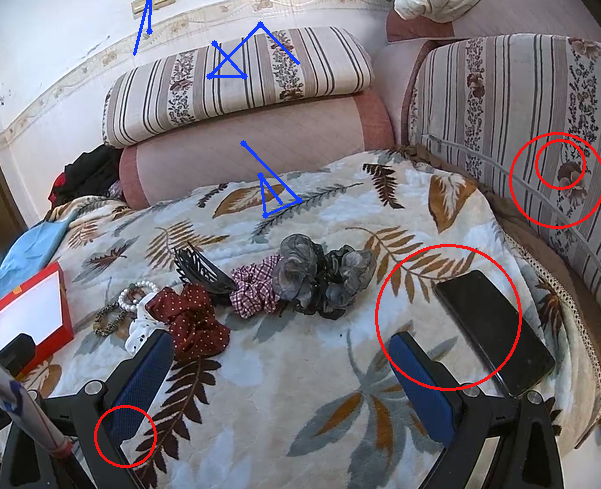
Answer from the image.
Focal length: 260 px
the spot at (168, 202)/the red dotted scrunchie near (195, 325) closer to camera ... The red dotted scrunchie near (195, 325)
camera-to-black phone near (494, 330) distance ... 20.1 cm
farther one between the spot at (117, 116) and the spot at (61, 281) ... The spot at (117, 116)
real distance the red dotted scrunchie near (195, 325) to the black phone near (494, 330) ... 30.3 cm
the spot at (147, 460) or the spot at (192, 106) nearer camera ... The spot at (147, 460)
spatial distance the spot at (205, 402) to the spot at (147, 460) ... 8.3 cm
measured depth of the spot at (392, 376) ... 19.6 cm
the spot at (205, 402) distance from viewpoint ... 19.5 cm
